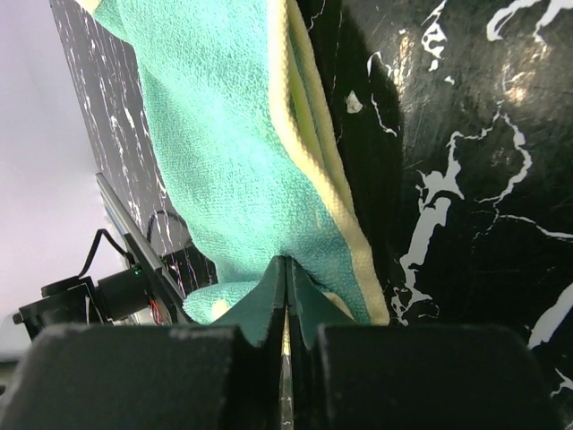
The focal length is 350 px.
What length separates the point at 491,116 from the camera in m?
0.076

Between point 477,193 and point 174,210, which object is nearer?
point 477,193

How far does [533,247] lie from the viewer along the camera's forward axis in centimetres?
7.7

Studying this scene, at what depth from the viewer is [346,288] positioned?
12.0 centimetres

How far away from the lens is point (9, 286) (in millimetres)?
700

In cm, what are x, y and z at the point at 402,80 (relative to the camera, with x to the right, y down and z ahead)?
(2.9, -3.6, 9.0)

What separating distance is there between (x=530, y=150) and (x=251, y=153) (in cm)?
9.3

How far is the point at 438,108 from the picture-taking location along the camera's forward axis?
85 mm

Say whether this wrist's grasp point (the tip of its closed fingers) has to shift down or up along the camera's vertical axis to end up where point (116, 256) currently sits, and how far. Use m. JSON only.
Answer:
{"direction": "down", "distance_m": 0.067}

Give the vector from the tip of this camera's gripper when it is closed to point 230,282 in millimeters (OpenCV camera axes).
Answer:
(-31, 15, 42)

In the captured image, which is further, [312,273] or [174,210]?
[174,210]

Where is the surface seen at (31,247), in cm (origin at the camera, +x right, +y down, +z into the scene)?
(-51.3, 5.7, 68.8)

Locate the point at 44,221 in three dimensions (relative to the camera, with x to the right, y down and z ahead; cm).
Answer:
(-48.0, 0.6, 67.7)

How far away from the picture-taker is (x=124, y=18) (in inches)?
6.37

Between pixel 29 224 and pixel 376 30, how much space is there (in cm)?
77.7

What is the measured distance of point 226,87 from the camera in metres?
0.125

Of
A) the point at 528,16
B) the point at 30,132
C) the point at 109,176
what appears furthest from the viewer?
the point at 30,132

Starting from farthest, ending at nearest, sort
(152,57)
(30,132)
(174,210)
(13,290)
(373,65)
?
(13,290) → (30,132) → (174,210) → (152,57) → (373,65)

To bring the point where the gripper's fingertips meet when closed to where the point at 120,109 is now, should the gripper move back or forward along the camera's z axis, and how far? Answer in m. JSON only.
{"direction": "forward", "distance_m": 0.206}

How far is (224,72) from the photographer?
4.92 inches

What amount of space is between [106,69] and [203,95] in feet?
0.906

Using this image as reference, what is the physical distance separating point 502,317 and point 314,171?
63 mm

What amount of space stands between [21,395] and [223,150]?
132 mm

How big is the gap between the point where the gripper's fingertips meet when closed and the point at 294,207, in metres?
0.033

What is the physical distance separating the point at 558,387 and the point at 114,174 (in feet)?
1.808

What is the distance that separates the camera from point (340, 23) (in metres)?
0.100

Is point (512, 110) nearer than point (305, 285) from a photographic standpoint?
Yes
